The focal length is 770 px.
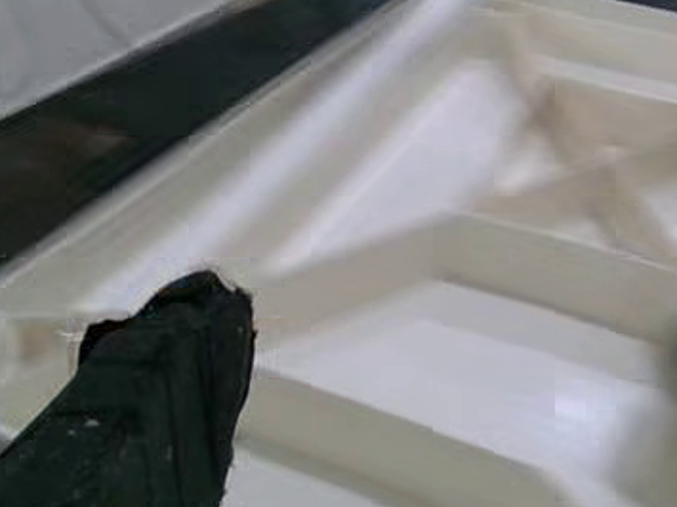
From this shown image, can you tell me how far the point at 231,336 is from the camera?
100 mm

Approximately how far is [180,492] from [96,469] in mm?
16

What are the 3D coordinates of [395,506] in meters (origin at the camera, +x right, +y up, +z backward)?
(0.015, -0.062, -0.193)

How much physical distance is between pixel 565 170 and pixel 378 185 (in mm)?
89

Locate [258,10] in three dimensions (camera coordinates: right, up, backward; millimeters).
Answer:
(-55, 171, -547)

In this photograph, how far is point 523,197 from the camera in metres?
0.331

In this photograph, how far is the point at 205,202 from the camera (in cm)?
30.4

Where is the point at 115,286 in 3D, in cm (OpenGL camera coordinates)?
(-7.2, -1.1, -26.6)

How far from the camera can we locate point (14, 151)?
386mm

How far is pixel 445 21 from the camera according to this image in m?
0.445

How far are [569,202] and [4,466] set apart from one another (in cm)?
29.2

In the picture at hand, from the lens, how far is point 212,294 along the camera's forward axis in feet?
0.334

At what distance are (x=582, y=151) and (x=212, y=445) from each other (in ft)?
0.999

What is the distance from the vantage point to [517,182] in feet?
1.160

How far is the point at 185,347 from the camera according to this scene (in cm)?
8.6

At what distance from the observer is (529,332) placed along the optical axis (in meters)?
0.274
